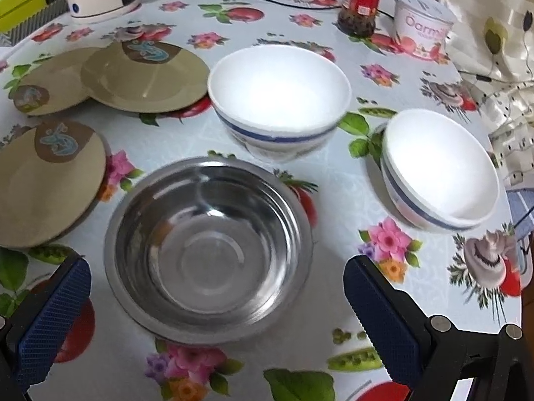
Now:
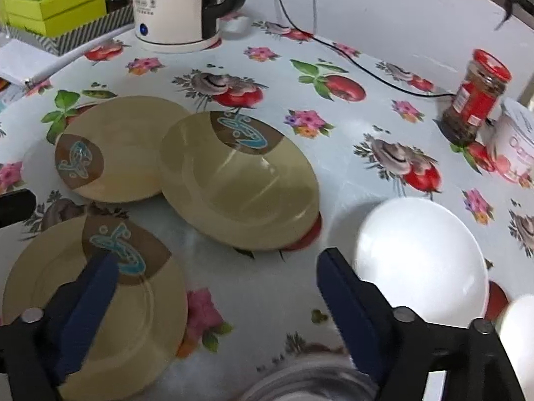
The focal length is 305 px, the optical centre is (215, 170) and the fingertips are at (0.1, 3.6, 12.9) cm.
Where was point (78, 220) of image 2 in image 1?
[31, 131]
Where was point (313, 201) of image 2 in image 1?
[203, 80]
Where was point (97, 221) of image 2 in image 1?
[44, 126]
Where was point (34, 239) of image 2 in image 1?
[1, 150]
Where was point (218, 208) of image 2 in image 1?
[130, 97]
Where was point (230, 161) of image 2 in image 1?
[139, 69]
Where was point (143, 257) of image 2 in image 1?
[76, 140]
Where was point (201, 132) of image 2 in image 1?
[114, 56]
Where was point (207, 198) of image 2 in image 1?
[121, 93]
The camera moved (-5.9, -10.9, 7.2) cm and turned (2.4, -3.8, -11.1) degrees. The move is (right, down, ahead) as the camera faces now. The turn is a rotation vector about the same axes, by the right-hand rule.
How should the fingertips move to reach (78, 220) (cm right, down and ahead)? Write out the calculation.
In image 1: (31, 131)
Lens distortion: too large to triangulate
Estimated depth ~ 23.5 cm
Right of the camera ~ -11.4 cm
Down from the camera ~ 4.2 cm
Offset = (right, down, depth) - fingertips = (-11.4, 4.2, 23.5) - (0.1, 3.6, 12.9) = (-11.5, 0.6, 10.6) cm
Between the fingers? no
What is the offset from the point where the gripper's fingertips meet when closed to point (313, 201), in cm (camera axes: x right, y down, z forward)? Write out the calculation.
In image 1: (203, 80)
Lens distortion: small
With the camera's turn undone = (203, 80) rotated by (-2.4, 3.8, 11.1) degrees = (239, 95)
Shift in y = 95 - 201 = -106 px
Pixels from centre = 95 - 170 = -75 px
Depth = (focal length * move down - pixels from centre * move ahead) / shift = (305 * (-10.9) - (-75) * 7.2) / (-106) = (-3324.5 - (-540)) / (-106) = -2784.5 / (-106) = 26.3 cm
Right of the camera ~ 8.8 cm
Down from the camera ~ 2.8 cm
Offset = (right, down, depth) - fingertips = (8.8, 2.8, 26.3) - (0.1, 3.6, 12.9) = (8.7, -0.8, 13.4) cm
Between the fingers? no
